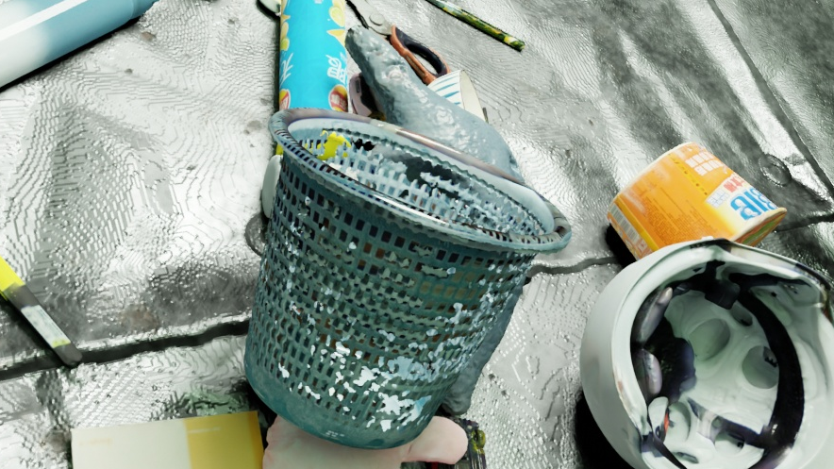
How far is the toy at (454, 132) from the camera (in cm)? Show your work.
Edges: (361, 26), (462, 414)
True span across the view ≈ 35.5 cm
Span in pixels = √((462 − 361)² + (414 − 26)²) = 401 px
Focal length ≈ 870 px
Depth = focal length × true span / span in pixels = 870 × 35.5 / 401 = 77.0 cm
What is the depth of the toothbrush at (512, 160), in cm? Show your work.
Edges: (487, 109), (530, 282)
True span across the view ≈ 18.4 cm
Span in pixels = √((530 − 487)² + (282 − 109)²) = 178 px
Depth = focal length × true span / span in pixels = 870 × 18.4 / 178 = 89.9 cm
